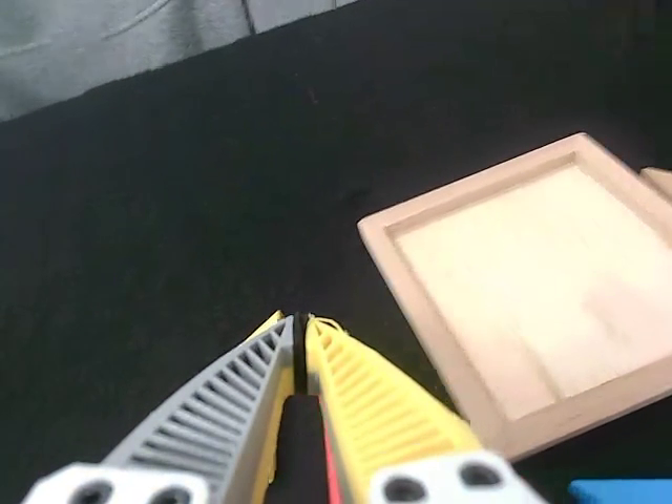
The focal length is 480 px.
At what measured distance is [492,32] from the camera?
308 millimetres

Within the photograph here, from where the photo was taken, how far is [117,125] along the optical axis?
0.329 meters

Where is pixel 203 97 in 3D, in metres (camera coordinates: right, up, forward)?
(-0.084, 0.102, 0.329)

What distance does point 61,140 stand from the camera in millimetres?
332

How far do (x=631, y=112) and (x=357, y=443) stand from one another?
0.776 ft

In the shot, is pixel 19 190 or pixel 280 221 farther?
pixel 19 190

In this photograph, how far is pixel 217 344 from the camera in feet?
0.701

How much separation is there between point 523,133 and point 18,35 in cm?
43.3

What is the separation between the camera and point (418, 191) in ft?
0.789

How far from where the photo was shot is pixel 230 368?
103 mm

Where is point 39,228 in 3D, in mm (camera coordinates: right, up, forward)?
(-169, 10, 284)

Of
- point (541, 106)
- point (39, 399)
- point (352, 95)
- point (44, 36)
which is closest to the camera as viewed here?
point (39, 399)

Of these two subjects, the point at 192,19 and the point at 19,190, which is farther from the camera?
the point at 192,19

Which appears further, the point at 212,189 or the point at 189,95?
the point at 189,95

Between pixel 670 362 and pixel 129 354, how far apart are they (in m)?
0.218

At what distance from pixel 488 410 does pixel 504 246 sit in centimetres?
7.4

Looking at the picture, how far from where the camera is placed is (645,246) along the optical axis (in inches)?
7.82

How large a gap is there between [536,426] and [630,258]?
8.3cm

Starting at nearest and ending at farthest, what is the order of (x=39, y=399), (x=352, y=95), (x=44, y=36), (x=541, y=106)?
1. (x=39, y=399)
2. (x=541, y=106)
3. (x=352, y=95)
4. (x=44, y=36)

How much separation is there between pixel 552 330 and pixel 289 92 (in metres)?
0.215

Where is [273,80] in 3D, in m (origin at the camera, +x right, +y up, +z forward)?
(-0.035, 0.112, 0.325)

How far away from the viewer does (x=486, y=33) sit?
30.9cm

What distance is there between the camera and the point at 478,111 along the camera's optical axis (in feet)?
0.861
